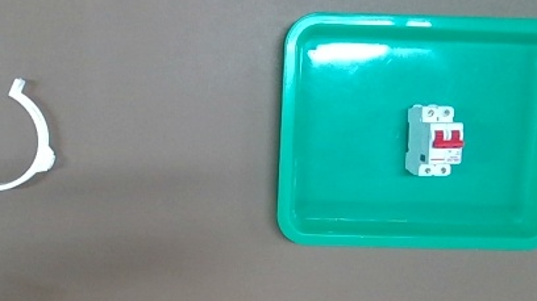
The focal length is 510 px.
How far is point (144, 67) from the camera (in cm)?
59.0
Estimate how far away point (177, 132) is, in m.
0.603
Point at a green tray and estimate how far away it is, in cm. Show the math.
Pixel: (303, 218)
Endpoints: (426, 247), (433, 16)
Apparent span = √((433 - 426)² + (247 - 16)²) = 231 px
Actual span ≈ 26.4 cm
Depth = focal length × actual span / apparent span = 510 × 26.4 / 231 = 58.3 cm
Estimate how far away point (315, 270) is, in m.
0.631
